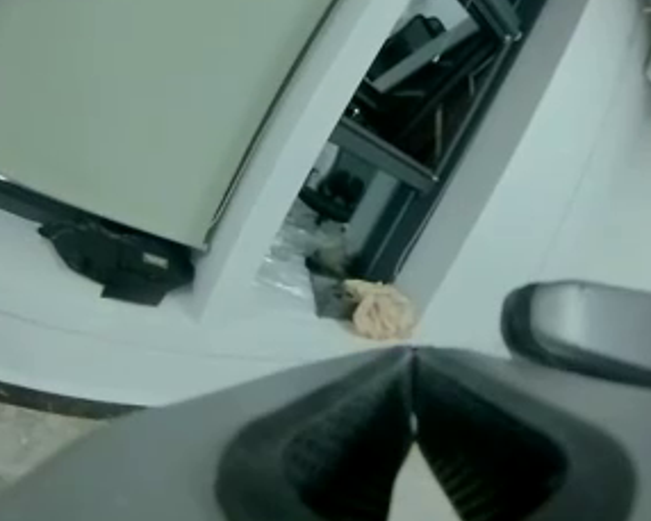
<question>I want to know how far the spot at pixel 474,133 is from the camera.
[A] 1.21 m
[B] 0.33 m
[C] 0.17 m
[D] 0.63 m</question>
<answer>[A]</answer>
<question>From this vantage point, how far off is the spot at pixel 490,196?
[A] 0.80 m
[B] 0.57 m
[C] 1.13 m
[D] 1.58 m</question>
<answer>[C]</answer>
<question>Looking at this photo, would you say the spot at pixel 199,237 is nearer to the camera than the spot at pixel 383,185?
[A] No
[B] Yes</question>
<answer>[B]</answer>
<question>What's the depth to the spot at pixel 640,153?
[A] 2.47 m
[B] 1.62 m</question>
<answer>[B]</answer>
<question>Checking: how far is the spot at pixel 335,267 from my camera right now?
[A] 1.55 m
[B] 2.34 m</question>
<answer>[A]</answer>
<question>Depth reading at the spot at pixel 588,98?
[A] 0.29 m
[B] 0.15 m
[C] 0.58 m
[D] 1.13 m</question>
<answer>[D]</answer>
